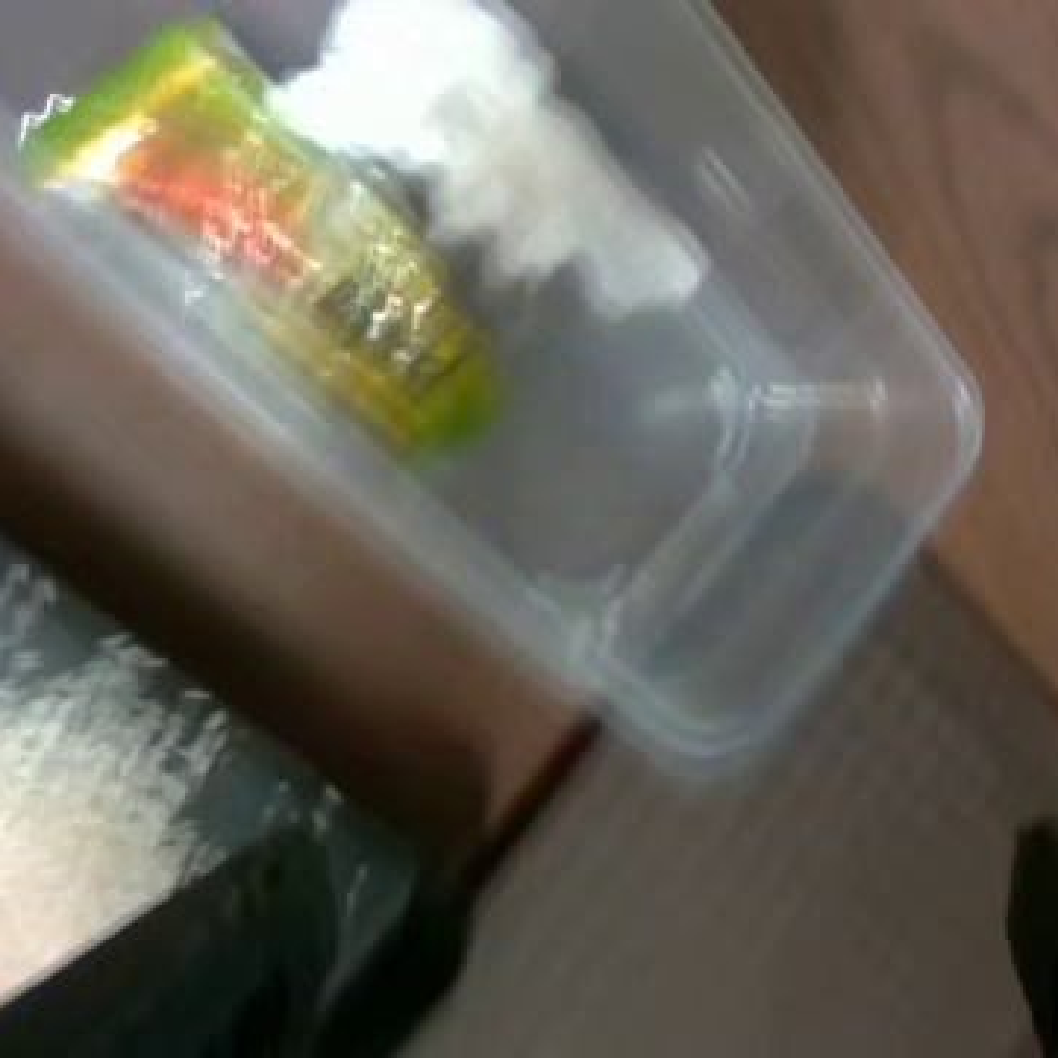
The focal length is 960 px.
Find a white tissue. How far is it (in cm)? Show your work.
Location: (424, 92)
Edges: (444, 243), (557, 96)
Apparent size = sqrt((557 - 444)^2 + (243 - 96)^2) = 185 px
Physical size ≈ 6.0 cm
Depth = focal length * physical size / apparent size = 960 * 6.0 / 185 = 31.1 cm
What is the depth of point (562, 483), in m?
0.32
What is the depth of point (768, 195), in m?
0.26
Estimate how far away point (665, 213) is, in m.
0.31
